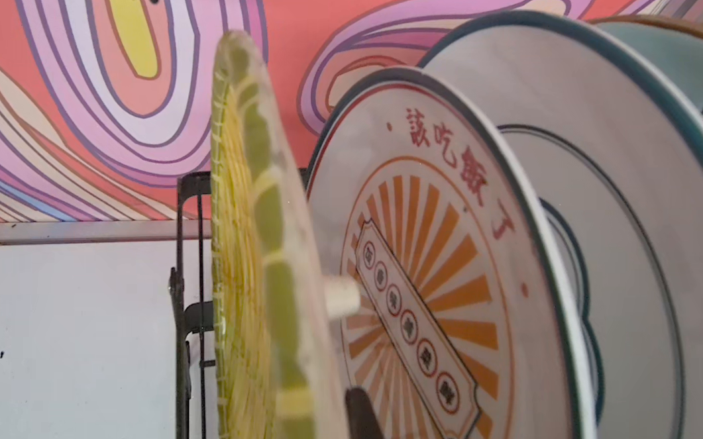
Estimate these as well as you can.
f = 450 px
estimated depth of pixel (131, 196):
0.479 meters.
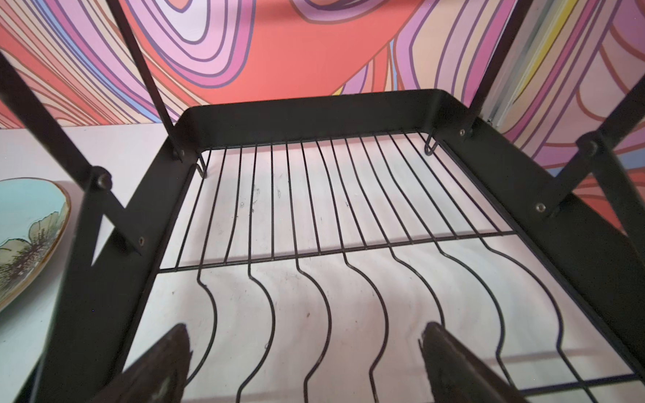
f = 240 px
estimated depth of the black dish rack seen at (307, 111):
0.262 meters.
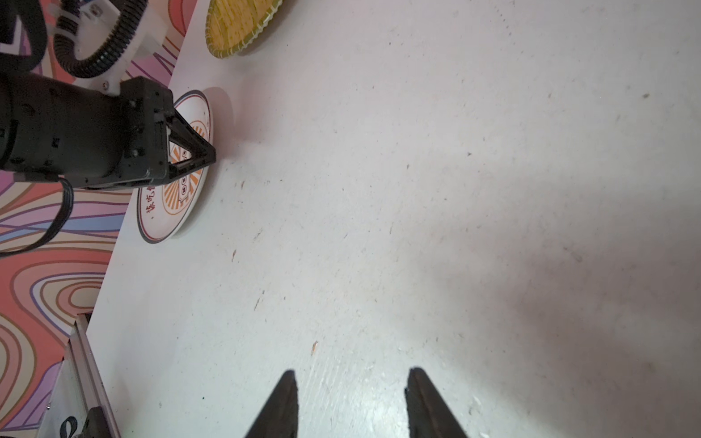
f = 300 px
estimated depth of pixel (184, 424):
0.268 meters.
